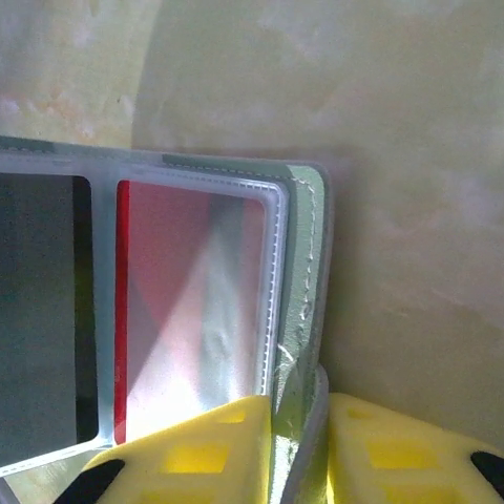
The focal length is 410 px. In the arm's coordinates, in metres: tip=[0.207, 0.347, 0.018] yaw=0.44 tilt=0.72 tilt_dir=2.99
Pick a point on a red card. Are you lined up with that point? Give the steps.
Red card: at (175, 314)
Spot straight below the gripper: (296, 412)
Gap right in the picture: about -0.038 m
Gap up in the picture: about 0.019 m
Picture right, in the arm's axes = (cos(yaw), sin(yaw)) = (cos(0.44), sin(0.44)) = (0.905, 0.426)
Picture up, in the arm's axes = (-sin(yaw), cos(yaw)) = (-0.426, 0.905)
Move = gap right * picture right + gap up * picture up = -0.038 * (0.905, 0.426) + 0.019 * (-0.426, 0.905) = (-0.042, 0.001) m
Target = tip + move = (0.207, 0.347) + (-0.042, 0.001) = (0.165, 0.348) m
Length of the move = sqrt((-0.042)^2 + 0.001^2) = 0.042 m
Lined up (within 0.02 m)? 0.042 >= 0.02, so no
